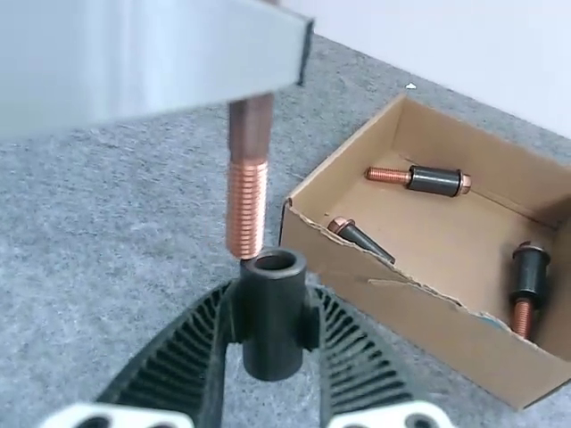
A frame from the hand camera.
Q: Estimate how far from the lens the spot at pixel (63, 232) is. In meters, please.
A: 0.239 meters
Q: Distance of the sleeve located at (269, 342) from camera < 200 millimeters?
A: yep
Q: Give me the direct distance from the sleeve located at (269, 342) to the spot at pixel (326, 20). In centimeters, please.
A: 44.9 centimeters
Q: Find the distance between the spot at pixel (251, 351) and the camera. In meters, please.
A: 0.117 meters
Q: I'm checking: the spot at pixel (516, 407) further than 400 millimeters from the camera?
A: nope
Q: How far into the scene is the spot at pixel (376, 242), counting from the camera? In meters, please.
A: 0.262 meters
